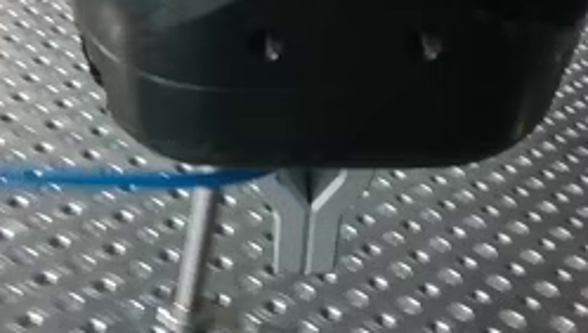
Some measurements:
Distance of the post at (192,256) from the lens?
(A) 0.113 m
(B) 0.059 m
(C) 0.219 m

(C) 0.219 m

Who's farther from the camera here, point (506,223) or point (64,298)?
(A) point (64,298)
(B) point (506,223)

(B) point (506,223)

What's the range from the camera to point (301,303)?
(A) 0.089 m
(B) 0.151 m
(C) 0.255 m

(C) 0.255 m

What's the depth of point (60,291) in this frame?
(A) 0.110 m
(B) 0.235 m

(B) 0.235 m

